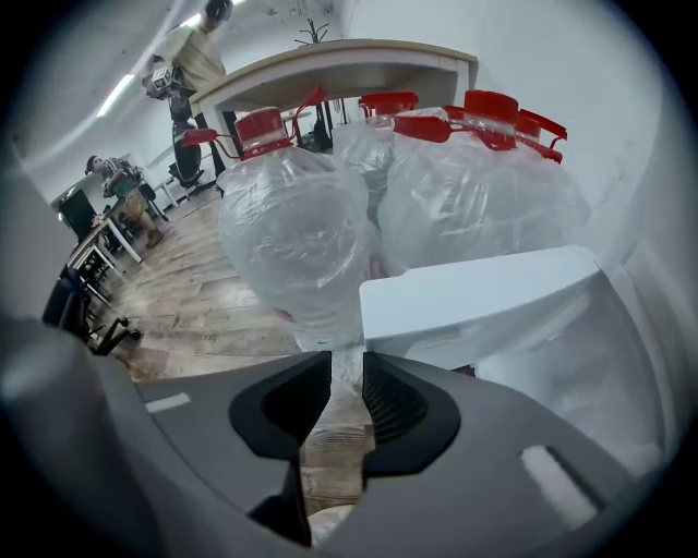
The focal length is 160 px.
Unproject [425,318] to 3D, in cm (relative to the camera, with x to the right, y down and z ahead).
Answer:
(4.5, 2.7, 9.0)

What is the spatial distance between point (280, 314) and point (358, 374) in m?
0.26

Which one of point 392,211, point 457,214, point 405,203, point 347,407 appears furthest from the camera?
point 347,407

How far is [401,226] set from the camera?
0.19 metres

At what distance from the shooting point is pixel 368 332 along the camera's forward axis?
94 mm

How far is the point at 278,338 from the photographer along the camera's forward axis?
0.48 m

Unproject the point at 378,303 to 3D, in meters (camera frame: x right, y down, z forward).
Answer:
(0.018, 0.018, 0.099)

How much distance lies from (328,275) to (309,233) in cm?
5.8

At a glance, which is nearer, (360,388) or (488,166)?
(488,166)

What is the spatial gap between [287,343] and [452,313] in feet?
1.63

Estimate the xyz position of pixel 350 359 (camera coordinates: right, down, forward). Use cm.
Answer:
(0.2, 22.9, 41.1)

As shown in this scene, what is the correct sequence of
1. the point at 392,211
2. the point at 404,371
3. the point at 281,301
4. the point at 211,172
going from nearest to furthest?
the point at 404,371 → the point at 392,211 → the point at 281,301 → the point at 211,172

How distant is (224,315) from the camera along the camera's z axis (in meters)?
0.57

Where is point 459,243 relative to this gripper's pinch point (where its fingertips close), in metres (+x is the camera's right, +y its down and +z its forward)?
(0.115, -0.083, 0.037)

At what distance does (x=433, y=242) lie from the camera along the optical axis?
0.16 metres

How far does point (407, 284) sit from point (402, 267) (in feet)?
0.40

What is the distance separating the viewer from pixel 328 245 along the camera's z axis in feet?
0.63

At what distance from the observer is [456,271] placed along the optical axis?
10.0cm

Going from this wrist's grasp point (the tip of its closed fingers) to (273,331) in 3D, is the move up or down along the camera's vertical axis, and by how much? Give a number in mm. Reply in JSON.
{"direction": "down", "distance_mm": 141}

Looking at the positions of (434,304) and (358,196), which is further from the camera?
(358,196)

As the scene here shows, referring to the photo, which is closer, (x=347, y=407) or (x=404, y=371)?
(x=404, y=371)

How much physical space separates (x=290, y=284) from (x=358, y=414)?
14.36 inches

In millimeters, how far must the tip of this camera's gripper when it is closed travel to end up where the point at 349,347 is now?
348

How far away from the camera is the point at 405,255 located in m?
0.20

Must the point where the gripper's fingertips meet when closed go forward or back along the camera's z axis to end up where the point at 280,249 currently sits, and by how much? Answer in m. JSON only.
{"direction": "forward", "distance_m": 0.074}

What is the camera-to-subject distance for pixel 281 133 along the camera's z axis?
165mm

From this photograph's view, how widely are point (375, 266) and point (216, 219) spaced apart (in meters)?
1.75
